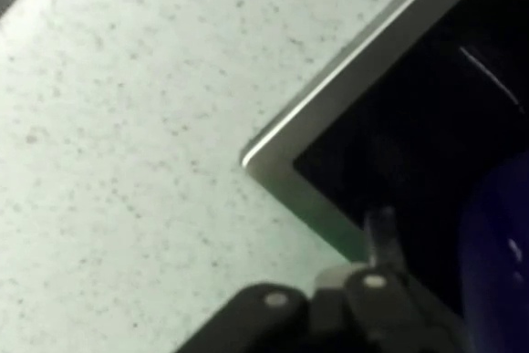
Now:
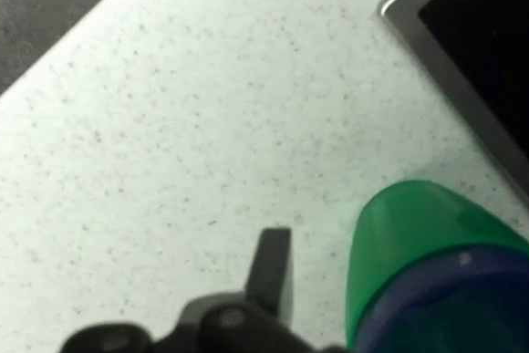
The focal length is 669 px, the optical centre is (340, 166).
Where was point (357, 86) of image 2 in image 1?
[230, 251]
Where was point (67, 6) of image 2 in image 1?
hidden
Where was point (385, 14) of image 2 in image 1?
[251, 167]
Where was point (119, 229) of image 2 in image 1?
out of view
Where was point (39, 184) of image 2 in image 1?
out of view
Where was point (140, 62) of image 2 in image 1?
out of view
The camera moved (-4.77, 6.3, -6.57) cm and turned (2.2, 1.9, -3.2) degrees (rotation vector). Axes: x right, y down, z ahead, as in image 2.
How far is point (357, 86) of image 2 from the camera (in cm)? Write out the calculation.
Same point in image 1: (230, 251)
Lens distortion: small
Without the rotation = (230, 251) rotated by (-2.2, -1.9, 3.2) degrees = (201, 271)
Disparity in y = 271 - 86 = 185 px
Pixels from centre = 271 - 166 = 105 px
Depth = (focal length * move down - pixels from centre * move ahead) / disparity = (669 * 6.3 - 105 * (-6.57)) / 185 = (4214.7 - (-689.85)) / 185 = 4904.55 / 185 = 26.5 cm
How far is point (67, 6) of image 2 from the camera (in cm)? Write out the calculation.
Same point in image 1: hidden, so can't triangulate
Depth by eye ≈ 110.3 cm
